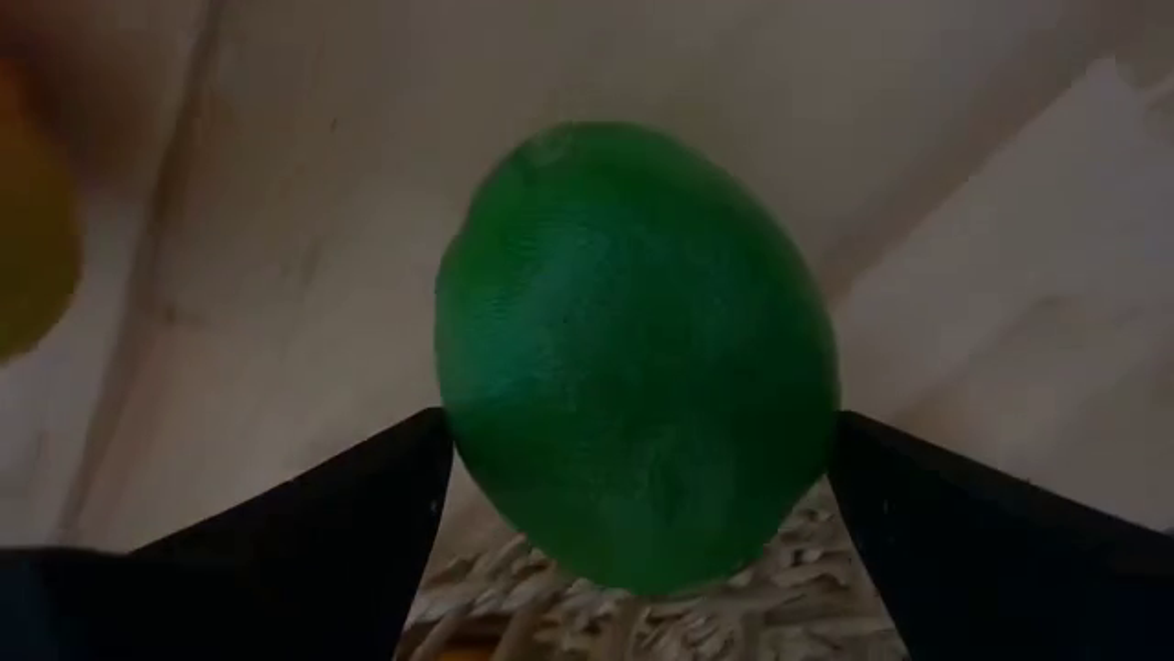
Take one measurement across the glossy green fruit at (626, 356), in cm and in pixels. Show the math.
Real size ~ 7.2 cm
Endpoints: (460, 230), (805, 492)
Size in the image = sqrt((805 - 460)**2 + (492 - 230)**2) = 433 px
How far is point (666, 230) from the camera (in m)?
0.086
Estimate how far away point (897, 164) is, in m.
0.129
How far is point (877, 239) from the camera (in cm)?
14.1
